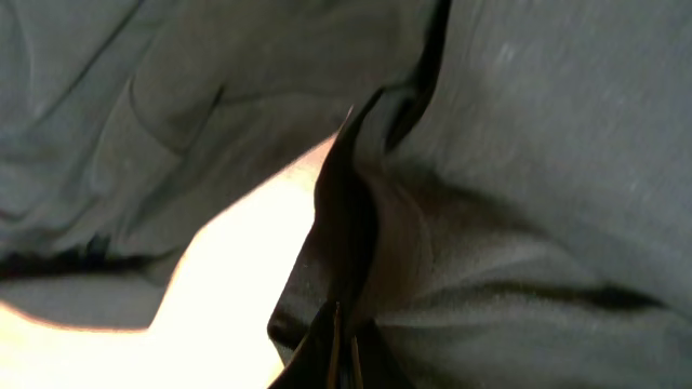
Which one is more in the foreground, the point at <304, 358> or the point at <376, 182>? Return JSON. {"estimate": "point at <304, 358>"}
What distance separates the point at <308, 67> from the camera, in centimeters? Return JSON. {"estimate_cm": 18.3}
The point at <641, 233> — depth, in centimeters? Return JSON. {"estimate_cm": 19.7}
What depth would a depth sensor at the camera report for the point at <471, 119>, in centimeters? Return JSON. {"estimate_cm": 18.3}
